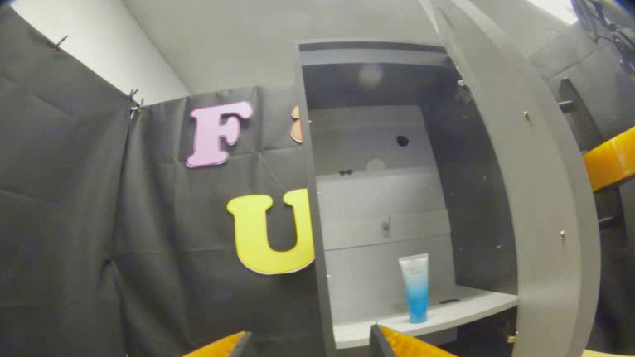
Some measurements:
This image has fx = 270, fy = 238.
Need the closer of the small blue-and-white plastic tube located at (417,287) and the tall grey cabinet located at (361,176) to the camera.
That would be the small blue-and-white plastic tube.
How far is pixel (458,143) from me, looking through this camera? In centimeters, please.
It's about 63.4 cm away.
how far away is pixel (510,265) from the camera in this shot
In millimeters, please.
Pixel (510,265) sits about 418 mm away.
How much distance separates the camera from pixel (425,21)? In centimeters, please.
Maybe 179.5 cm.
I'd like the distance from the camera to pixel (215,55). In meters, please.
Around 2.140 m.
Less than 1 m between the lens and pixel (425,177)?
yes
